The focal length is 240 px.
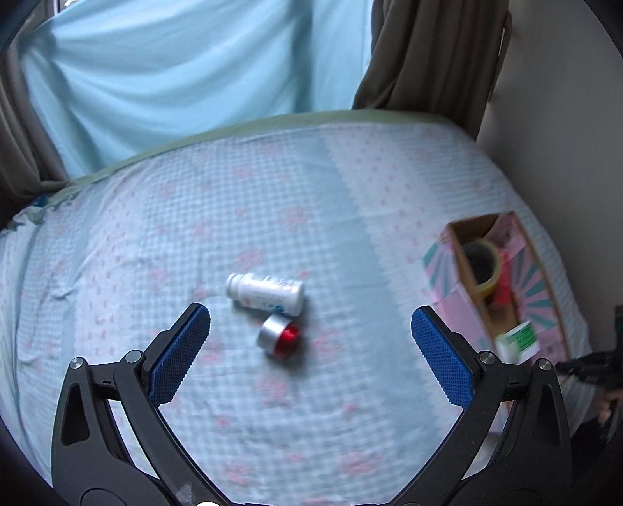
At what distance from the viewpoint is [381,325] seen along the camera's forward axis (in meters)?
0.33

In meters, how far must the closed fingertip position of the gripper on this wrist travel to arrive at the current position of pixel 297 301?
0.18

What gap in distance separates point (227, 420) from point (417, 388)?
0.27 metres

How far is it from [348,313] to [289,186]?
0.878 feet

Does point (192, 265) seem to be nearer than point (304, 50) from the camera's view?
Yes

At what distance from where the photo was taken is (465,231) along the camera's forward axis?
31.9 cm

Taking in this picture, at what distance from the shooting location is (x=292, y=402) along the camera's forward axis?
26.7 centimetres

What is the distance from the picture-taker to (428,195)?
46.3 centimetres

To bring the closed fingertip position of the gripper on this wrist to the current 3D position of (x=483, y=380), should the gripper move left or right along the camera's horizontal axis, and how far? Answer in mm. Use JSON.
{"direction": "right", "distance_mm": 54}

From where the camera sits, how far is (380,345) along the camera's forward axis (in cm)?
31.4

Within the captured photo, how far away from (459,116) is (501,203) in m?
0.48

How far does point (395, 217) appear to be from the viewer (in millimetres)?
429

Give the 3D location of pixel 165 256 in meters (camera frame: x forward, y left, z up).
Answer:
(0.379, 0.266, -0.031)

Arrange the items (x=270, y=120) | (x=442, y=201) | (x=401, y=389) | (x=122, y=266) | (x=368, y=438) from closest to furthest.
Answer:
(x=368, y=438)
(x=401, y=389)
(x=122, y=266)
(x=442, y=201)
(x=270, y=120)

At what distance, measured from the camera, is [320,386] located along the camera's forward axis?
0.28 meters

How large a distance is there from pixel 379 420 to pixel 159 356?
31.6 cm

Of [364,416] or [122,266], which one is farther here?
[122,266]

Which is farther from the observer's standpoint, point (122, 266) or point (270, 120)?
point (270, 120)

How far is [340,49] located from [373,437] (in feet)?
3.40

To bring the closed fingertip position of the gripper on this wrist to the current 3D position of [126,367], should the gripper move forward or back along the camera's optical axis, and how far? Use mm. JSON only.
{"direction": "back", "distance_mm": 77}

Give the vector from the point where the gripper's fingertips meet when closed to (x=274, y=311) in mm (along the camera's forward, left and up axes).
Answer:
(182, 50, -63)

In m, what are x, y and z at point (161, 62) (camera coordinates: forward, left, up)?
(0.518, 0.502, 0.592)

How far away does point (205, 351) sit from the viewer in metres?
0.30

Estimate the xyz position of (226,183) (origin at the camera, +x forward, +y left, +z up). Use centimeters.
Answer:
(47.1, 17.9, 11.6)

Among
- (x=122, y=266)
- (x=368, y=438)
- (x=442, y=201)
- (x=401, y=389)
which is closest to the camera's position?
(x=368, y=438)

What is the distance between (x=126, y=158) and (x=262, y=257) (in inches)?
34.60

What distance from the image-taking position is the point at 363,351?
1.015ft
